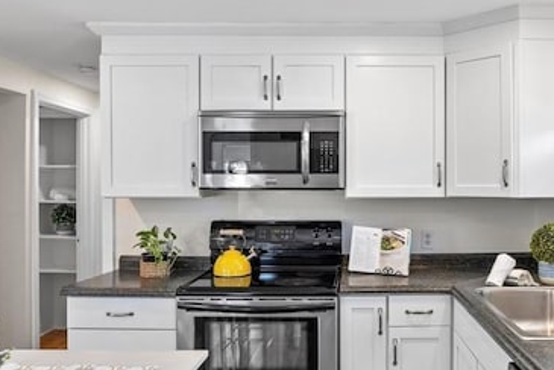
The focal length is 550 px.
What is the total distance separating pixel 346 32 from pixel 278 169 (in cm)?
80

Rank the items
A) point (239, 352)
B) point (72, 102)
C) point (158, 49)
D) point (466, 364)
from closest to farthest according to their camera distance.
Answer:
point (466, 364) < point (239, 352) < point (158, 49) < point (72, 102)

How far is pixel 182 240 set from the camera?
3.38 m

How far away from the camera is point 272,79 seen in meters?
2.99

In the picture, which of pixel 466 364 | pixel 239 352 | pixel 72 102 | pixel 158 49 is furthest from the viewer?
pixel 72 102

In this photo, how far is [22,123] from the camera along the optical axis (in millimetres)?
4267

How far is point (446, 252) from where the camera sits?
3.10m

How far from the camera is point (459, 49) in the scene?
2783 mm

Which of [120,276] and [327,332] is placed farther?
[120,276]

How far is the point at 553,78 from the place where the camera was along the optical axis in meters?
2.54

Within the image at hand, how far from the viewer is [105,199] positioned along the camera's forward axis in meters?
3.32

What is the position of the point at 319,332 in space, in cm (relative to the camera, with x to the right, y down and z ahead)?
(20, 69, 254)

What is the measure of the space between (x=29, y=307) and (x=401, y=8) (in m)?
3.38

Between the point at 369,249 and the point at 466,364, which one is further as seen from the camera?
the point at 369,249

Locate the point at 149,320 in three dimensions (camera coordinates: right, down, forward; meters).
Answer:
(-0.59, 0.64, 2.70)

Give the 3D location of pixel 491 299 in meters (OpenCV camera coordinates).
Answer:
(0.96, 0.52, 2.36)

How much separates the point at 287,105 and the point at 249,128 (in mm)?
234

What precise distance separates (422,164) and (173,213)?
58.9 inches

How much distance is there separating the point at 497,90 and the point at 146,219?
83.7 inches

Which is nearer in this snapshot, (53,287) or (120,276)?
(120,276)

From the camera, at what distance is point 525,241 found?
9.84 ft

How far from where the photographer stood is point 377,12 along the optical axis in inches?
105

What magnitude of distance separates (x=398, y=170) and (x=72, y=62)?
96.0 inches
